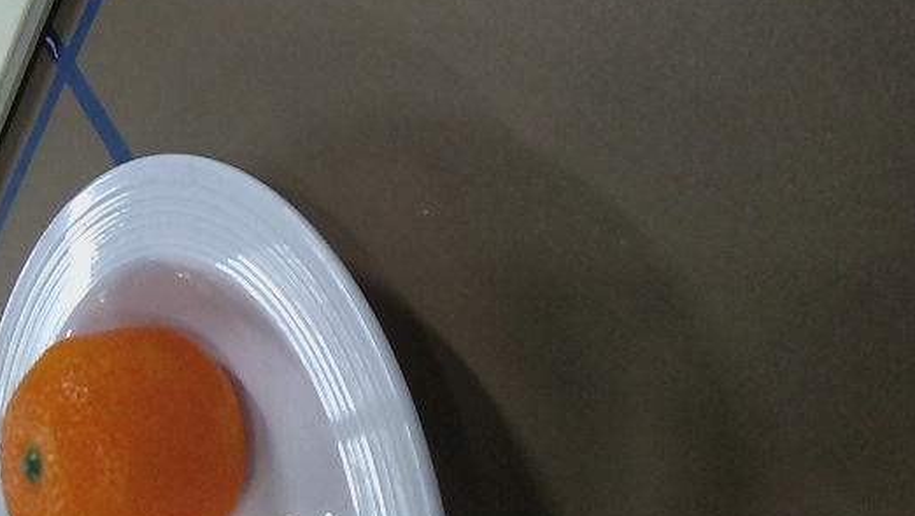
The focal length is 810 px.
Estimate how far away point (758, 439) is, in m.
0.154
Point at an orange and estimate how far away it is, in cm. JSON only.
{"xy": [125, 437], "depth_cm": 20.0}
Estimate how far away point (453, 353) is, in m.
0.203
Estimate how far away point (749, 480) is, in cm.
15.5
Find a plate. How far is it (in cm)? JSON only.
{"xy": [176, 241], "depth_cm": 22.7}
